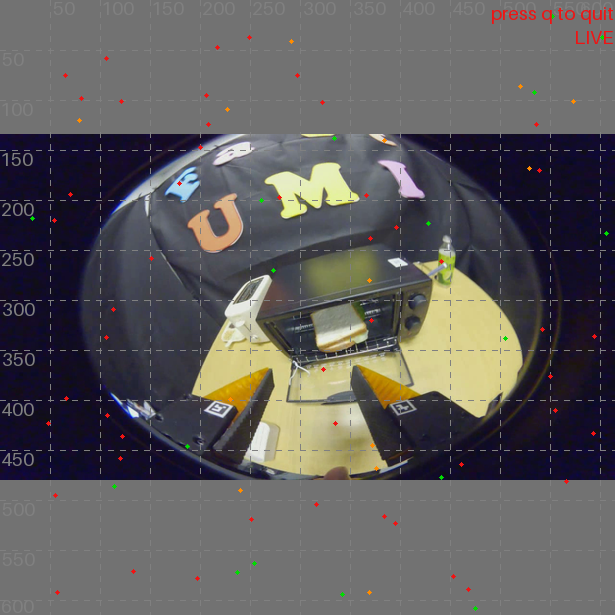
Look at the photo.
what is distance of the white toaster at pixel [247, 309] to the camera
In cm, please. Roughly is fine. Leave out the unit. 38
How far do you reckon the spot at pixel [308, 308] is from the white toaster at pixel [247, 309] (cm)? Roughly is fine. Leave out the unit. 21
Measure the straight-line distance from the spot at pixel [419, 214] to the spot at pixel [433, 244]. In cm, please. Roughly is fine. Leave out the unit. 21
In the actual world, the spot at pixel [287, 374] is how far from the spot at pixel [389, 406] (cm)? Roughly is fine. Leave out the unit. 34
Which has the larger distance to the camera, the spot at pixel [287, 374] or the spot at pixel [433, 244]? spot at pixel [433, 244]
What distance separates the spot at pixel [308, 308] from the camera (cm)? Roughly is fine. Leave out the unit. 25
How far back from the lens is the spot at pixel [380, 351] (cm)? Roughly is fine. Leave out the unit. 33
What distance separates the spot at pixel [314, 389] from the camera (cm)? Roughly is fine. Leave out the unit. 31
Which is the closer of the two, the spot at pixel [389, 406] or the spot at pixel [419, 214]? spot at pixel [389, 406]
